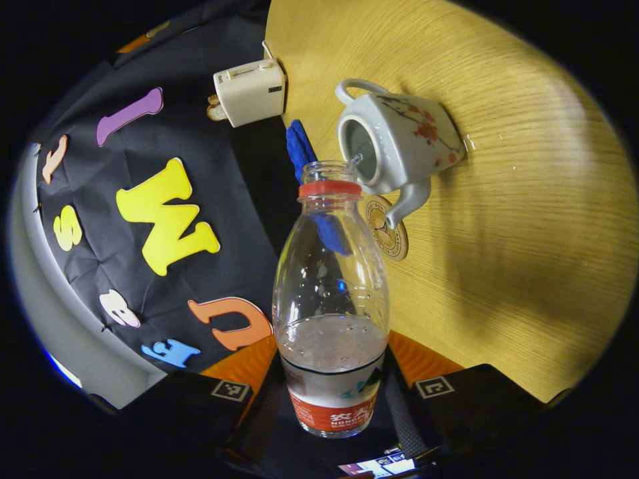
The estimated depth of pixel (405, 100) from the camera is 10.3 cm.
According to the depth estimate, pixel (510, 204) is 10.4 cm from the camera.
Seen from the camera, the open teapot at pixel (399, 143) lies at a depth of 10.5 cm.
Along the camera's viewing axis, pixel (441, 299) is 24.6 cm out.
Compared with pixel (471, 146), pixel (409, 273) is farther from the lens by 20.3 cm.
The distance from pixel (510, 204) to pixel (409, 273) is 23.3 cm.
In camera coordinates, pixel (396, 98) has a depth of 10.2 cm.
